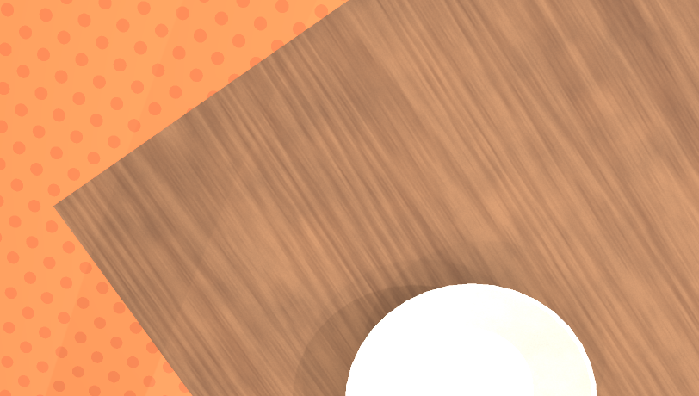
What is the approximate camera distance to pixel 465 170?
1.254 feet

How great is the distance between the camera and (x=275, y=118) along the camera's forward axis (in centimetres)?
38.2

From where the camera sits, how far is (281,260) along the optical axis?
395mm

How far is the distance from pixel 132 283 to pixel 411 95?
0.212 meters

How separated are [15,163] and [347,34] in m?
0.221

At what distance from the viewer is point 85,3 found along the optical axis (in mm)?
377

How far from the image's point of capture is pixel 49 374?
0.412 meters

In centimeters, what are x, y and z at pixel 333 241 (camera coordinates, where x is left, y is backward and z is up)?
(1.0, -39.2, -2.7)

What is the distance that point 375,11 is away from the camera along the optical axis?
0.371 meters

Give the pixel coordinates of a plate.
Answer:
[471, 352]

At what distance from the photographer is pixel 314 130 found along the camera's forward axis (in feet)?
1.254

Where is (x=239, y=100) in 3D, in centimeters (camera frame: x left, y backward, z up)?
(6.7, -38.1, 5.9)

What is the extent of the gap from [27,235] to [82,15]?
142 millimetres

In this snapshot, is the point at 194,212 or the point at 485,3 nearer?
the point at 485,3

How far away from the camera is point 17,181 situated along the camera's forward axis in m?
0.394

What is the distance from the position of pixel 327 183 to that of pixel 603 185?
16.8 cm
